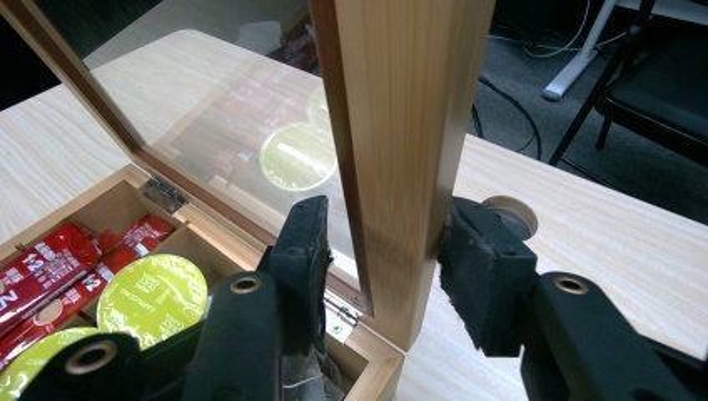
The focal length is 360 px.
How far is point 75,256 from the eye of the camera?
203 mm

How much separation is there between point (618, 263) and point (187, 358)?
0.325m

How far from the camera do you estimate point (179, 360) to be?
62mm

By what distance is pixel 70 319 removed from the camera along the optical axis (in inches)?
7.30

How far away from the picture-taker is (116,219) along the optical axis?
0.839 feet

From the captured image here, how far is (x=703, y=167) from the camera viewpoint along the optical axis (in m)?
1.250

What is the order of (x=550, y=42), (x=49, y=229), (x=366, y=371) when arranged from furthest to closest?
(x=550, y=42) → (x=49, y=229) → (x=366, y=371)

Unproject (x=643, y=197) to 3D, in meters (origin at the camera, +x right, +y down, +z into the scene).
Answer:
(0.946, -0.007, 1.173)

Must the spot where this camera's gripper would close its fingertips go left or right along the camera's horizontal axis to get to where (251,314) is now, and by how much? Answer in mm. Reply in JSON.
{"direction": "left", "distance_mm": 26}

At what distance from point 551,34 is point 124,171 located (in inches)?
82.33

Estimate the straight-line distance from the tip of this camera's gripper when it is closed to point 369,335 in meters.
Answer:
0.088

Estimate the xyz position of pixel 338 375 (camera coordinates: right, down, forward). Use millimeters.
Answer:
(-8, 95, 197)

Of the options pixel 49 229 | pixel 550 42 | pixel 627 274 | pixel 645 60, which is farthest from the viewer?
pixel 550 42

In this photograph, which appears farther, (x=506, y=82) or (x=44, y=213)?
(x=506, y=82)

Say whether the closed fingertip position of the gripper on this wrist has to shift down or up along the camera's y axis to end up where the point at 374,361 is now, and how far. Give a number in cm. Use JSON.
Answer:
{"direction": "down", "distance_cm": 6.9}

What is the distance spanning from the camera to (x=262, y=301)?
0.064m

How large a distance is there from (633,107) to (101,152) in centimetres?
99.3

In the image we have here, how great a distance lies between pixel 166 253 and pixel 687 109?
0.994 meters

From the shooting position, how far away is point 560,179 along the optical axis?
34.4cm

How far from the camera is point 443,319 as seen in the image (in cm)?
25.7

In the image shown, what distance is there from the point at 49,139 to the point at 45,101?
85 millimetres

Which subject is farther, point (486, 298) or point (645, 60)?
point (645, 60)

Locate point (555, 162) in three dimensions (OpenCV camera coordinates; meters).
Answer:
(0.571, -0.105, 1.022)

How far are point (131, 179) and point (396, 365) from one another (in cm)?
21.2

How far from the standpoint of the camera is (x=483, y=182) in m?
0.342

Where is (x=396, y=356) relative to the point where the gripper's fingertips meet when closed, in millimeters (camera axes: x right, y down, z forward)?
(11, 67, 58)

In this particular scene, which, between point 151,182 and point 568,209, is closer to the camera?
point 151,182
